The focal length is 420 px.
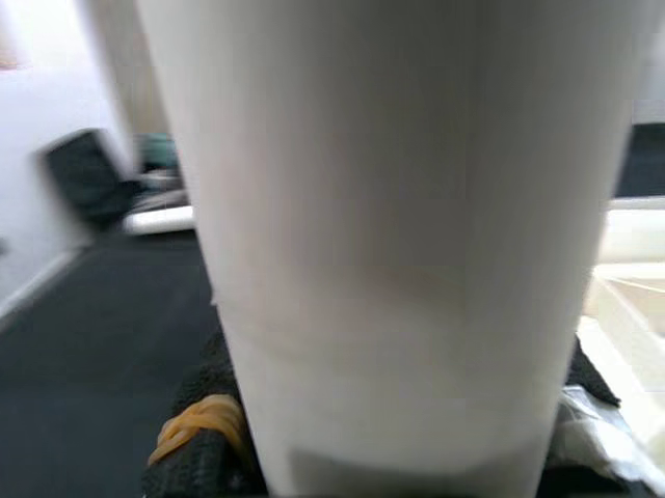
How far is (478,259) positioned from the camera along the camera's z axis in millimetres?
49

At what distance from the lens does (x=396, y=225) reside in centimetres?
4.7

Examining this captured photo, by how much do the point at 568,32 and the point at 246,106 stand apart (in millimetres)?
33

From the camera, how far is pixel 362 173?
4.4 cm

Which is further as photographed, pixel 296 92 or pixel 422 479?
pixel 422 479

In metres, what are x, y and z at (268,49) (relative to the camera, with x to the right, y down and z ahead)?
(-0.006, -0.019, 0.041)

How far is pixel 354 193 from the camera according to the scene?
0.149 ft

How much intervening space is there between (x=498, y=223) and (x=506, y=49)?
1.8cm

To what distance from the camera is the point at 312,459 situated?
6.2 centimetres

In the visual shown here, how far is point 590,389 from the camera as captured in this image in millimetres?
67

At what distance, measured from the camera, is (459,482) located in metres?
0.063

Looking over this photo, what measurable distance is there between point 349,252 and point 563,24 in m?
0.031

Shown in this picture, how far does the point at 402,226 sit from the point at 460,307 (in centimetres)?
1.3

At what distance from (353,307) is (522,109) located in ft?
0.094

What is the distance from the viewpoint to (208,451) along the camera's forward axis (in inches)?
2.36

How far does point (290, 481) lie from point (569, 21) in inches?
2.77

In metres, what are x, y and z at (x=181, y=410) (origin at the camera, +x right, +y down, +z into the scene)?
(-0.024, 0.027, 0.065)

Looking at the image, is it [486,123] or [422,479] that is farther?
[422,479]

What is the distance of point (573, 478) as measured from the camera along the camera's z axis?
6.4 centimetres

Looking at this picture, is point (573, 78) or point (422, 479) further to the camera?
point (422, 479)

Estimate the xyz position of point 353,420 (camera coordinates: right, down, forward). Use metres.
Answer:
(0.003, 0.026, 0.059)
